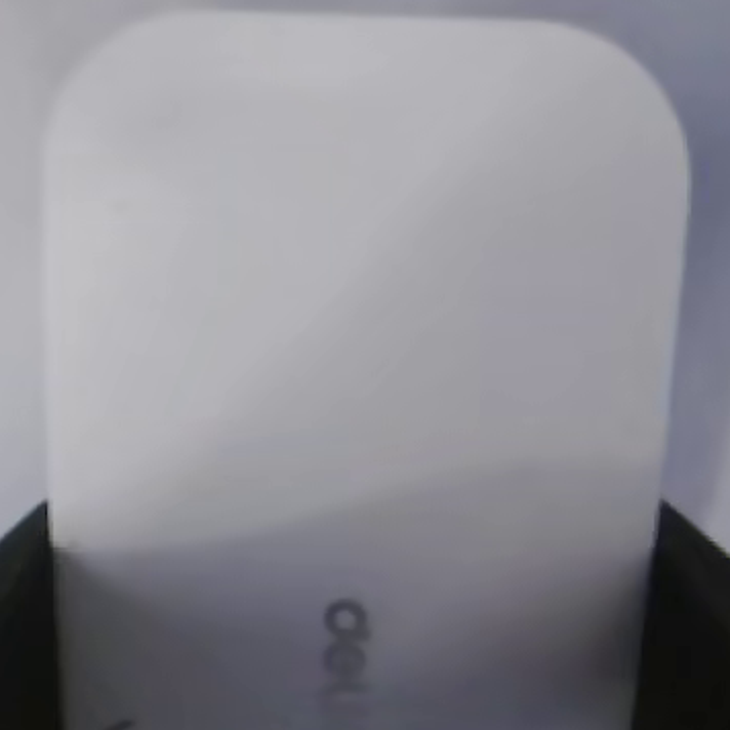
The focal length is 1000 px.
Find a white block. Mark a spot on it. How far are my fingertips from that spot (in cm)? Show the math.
Where the fingertips would meet: at (343, 557), depth ≈ 12.1 cm
White block: at (359, 425), depth ≈ 10.1 cm
Forward = object depth - fingertip depth = 10.1 - 12.1 = -2.0 cm
Right of the fingertips ≈ 0.2 cm
Down from the fingertips ≈ -1.7 cm
Distance = sqrt(forward^2 + right^2 + down^2) = sqrt((-2.0)^2 + 0.2^2 + (-1.7)^2) = 2.6 cm
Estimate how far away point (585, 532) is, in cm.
10.3
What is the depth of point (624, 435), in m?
0.10
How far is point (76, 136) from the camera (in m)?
0.10
